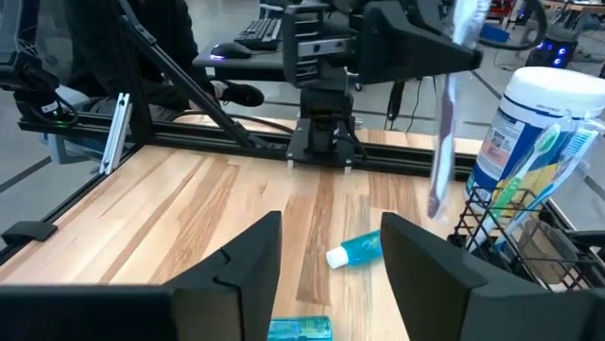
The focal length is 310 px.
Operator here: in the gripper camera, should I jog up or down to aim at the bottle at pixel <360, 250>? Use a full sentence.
Seen from the hand camera, aiming at the bottle at pixel <360, 250> calls for a shift down.
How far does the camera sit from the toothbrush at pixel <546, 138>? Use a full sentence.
The estimated depth of the toothbrush at pixel <546, 138> from the camera is 32.5 centimetres.
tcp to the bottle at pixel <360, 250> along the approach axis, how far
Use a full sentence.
Measured along the approach axis, the fingertips are short of the bottle at pixel <360, 250> by 23.8 centimetres.
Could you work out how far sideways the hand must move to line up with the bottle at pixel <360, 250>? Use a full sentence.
Seen from the wrist camera, the bottle at pixel <360, 250> is offset from the fingertips by 6.4 centimetres to the right.
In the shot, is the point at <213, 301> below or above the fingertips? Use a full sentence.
In the shot, the point at <213, 301> is below the fingertips.
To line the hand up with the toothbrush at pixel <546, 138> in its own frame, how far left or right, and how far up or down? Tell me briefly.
You'd move 25.1 centimetres to the right and 2.6 centimetres down.
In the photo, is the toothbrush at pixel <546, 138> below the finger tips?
No.
